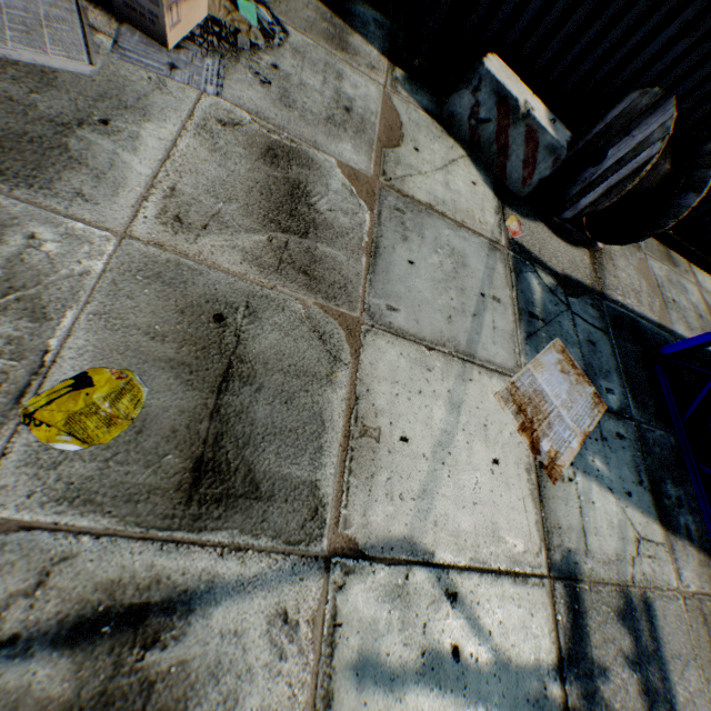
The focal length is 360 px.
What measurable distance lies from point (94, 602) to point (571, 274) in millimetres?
6396

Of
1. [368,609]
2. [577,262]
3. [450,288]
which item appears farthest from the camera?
[577,262]

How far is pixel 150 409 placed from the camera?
224 centimetres

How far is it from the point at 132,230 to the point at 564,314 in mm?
5094

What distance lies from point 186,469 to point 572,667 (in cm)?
341

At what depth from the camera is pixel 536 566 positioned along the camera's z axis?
310 centimetres

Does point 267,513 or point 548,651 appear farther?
point 548,651

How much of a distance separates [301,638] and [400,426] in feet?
5.18

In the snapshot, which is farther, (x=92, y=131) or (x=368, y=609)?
(x=92, y=131)

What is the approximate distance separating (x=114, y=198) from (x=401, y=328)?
101 inches

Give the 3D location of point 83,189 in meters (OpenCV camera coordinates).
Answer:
(-1.98, -1.21, 2.59)

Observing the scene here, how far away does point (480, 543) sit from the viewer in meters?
2.93

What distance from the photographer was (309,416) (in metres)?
2.70

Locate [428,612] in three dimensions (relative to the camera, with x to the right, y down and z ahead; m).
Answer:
(0.52, 1.83, 2.53)

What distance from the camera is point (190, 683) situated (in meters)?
1.85

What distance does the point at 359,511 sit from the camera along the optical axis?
2588 millimetres

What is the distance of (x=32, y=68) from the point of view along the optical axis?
9.11 ft

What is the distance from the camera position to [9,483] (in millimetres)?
1832

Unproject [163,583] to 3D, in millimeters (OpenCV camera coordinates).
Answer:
(-1052, 1254, 1952)

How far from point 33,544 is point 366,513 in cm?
189

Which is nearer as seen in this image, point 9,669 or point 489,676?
point 9,669

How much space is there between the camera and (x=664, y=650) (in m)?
3.39

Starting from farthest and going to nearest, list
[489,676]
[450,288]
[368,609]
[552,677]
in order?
[450,288]
[552,677]
[489,676]
[368,609]
